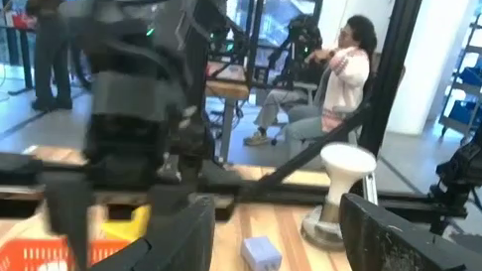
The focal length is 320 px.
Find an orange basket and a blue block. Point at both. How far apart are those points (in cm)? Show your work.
Orange basket: at (24, 255), depth: about 41.3 cm
Blue block: at (262, 256), depth: about 48.9 cm
Gap across the image: about 31.3 cm
Depth gap = 48.9 - 41.3 = 7.6 cm
Total distance = sqrt(gap across the image^2 + depth gap^2) = sqrt(31.3^2 + 7.6^2) = 32.2 cm
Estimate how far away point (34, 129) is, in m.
2.984
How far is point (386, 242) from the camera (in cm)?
7.7
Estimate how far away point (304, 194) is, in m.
0.717
